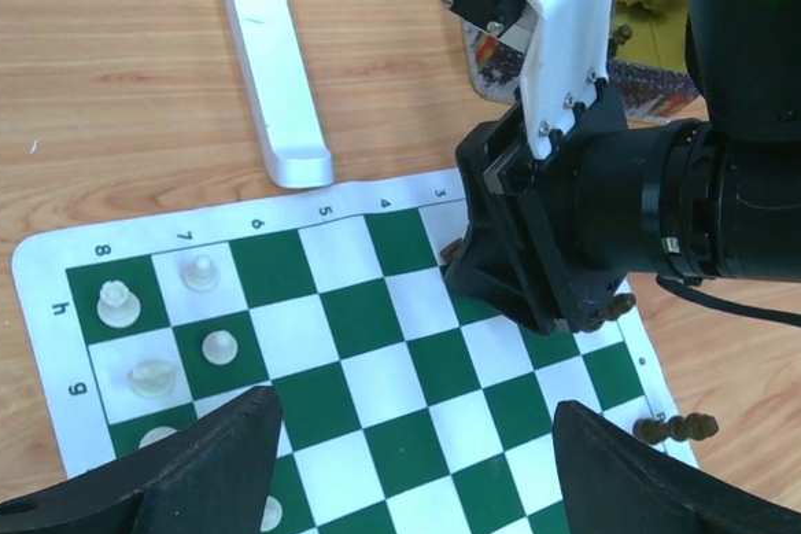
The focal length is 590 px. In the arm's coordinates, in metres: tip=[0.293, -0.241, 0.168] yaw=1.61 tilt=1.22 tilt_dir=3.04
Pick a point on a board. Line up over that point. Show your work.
Board: at (375, 371)
Going straight down, the gripper lands at: (300, 467)
Gap right in the image ~ 0.035 m
Gap up in the image ~ 0.052 m
Image right, in the arm's axes = (cos(yaw), sin(yaw)) = (cos(1.61), sin(1.61)) = (-0.039, 0.999)
Image up, in the arm's axes = (-sin(yaw), cos(yaw)) = (-0.999, -0.039)
Move = gap right * image right + gap up * image up = 0.035 * (-0.039, 0.999) + 0.052 * (-0.999, -0.039) = (-0.053, 0.033) m
New position = tip + move = (0.293, -0.241) + (-0.053, 0.033) = (0.240, -0.208) m
Length of the move = sqrt((-0.053)**2 + 0.033**2) = 0.062 m
Lined up before moving (within 0.02 m)? 0.062 >= 0.02, so no
